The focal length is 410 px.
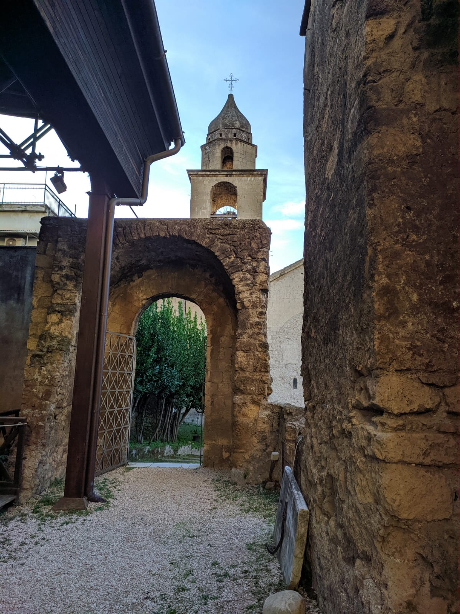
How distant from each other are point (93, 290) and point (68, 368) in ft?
4.61

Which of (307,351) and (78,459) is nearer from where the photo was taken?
(307,351)

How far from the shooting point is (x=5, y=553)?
3445 millimetres

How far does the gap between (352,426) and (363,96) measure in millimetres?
1363

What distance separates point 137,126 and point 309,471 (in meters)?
5.17

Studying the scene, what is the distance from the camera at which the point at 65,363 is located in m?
5.63

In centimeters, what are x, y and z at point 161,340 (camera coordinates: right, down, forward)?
(-225, 110, 1330)

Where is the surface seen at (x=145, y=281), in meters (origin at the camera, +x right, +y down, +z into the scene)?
(-1.58, -0.48, 7.60)

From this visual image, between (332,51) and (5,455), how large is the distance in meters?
5.41

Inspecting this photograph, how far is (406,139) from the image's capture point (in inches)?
61.4

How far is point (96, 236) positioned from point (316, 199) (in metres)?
3.33

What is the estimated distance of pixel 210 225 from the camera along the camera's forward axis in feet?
21.3

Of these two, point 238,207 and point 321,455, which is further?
point 238,207

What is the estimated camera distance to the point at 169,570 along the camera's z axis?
10.0 ft

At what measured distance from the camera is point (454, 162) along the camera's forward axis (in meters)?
1.51

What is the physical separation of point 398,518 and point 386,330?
63 cm

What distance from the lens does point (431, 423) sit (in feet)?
4.54

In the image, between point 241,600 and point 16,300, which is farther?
point 16,300

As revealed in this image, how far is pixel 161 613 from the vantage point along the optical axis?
2424 millimetres

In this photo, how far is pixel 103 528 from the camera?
4.01 metres

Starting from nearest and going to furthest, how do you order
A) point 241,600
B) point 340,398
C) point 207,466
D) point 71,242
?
point 340,398 < point 241,600 < point 71,242 < point 207,466

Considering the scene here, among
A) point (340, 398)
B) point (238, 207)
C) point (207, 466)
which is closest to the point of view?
point (340, 398)

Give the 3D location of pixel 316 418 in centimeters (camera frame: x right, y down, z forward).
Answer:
(52, 67, 245)
